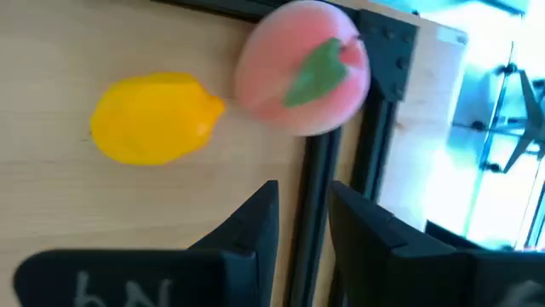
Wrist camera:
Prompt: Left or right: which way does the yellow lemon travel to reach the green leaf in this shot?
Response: Right

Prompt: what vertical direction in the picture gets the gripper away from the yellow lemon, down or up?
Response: Down

